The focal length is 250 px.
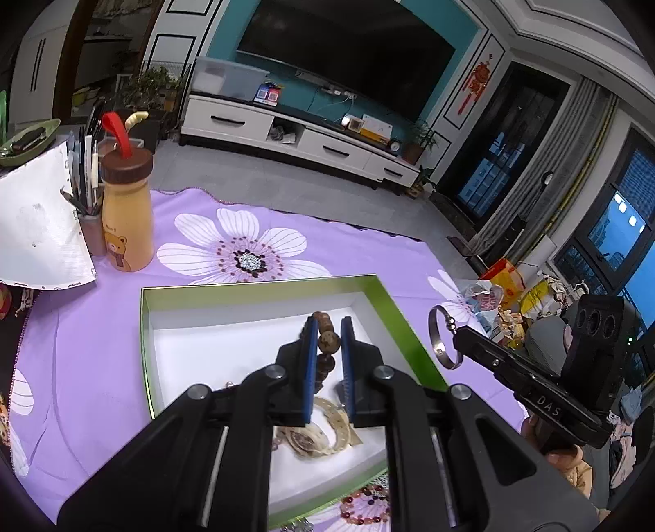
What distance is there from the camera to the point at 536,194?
1587 millimetres

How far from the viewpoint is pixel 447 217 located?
105.03 inches

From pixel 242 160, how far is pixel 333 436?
167.8 centimetres

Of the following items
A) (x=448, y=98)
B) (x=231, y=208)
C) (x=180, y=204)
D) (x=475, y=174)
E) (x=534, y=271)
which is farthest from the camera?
(x=475, y=174)

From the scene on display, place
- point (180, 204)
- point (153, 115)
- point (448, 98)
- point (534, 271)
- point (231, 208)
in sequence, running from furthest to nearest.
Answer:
point (448, 98) > point (534, 271) > point (153, 115) > point (231, 208) > point (180, 204)

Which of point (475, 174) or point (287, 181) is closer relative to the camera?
point (287, 181)

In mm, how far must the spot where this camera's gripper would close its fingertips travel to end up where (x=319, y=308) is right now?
197

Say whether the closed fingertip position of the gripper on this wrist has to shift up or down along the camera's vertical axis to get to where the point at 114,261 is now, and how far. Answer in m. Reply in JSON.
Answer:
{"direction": "up", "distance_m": 0.033}

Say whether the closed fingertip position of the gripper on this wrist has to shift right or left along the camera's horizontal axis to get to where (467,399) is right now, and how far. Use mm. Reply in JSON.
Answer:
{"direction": "right", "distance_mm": 44}

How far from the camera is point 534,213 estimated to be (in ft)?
5.184

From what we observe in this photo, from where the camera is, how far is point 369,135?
2.000m

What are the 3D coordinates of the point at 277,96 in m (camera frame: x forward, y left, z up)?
(1.444, 0.339, 1.118)

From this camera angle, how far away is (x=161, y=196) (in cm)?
35.2

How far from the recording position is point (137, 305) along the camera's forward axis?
0.218m

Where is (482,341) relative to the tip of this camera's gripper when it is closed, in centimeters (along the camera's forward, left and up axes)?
(2.5, -11.7, -2.7)

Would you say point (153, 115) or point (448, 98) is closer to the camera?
point (153, 115)

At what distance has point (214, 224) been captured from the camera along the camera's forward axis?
36.9 centimetres

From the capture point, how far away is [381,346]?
1.036 ft

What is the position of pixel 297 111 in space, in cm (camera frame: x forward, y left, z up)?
(164.1, 21.9, 110.6)

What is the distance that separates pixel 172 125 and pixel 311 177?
1.111 m

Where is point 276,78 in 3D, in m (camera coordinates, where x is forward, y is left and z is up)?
(1.491, 0.380, 1.349)

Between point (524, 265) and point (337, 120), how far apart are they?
1.954m

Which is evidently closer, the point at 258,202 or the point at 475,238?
the point at 258,202

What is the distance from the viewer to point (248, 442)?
0.046m

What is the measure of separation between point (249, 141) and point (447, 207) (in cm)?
225.1

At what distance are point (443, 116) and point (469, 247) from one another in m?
1.363

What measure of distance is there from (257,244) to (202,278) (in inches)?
4.46
